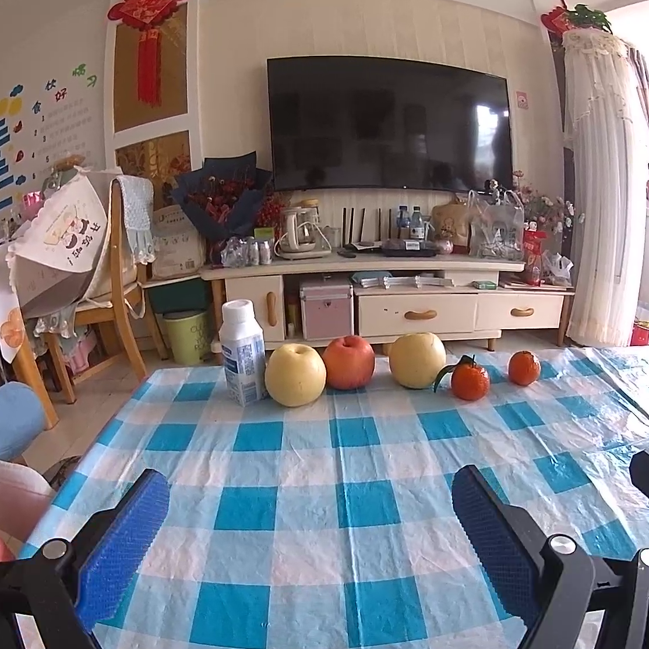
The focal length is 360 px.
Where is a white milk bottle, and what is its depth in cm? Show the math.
Location: (242, 352)
Edge pixels: (236, 299), (249, 402)
Size in the image = √((249 − 236)² + (402 − 299)²) = 104 px
Physical size ≈ 13.9 cm
Distance = focal length × physical size ÷ size in the image = 360 × 13.9 ÷ 104 = 48.1 cm
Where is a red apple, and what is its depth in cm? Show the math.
Location: (349, 363)
Edge pixels: (345, 336), (354, 388)
Size in the image = √((354 − 345)² + (388 − 336)²) = 53 px
Physical size ≈ 7.4 cm
Distance = focal length × physical size ÷ size in the image = 360 × 7.4 ÷ 53 = 50.3 cm
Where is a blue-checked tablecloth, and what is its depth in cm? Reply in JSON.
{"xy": [311, 511], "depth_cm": 31.4}
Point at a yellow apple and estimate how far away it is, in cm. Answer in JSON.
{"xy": [295, 376], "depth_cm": 44.5}
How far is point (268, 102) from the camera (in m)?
1.358
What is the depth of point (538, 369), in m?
0.469
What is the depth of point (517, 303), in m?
1.519
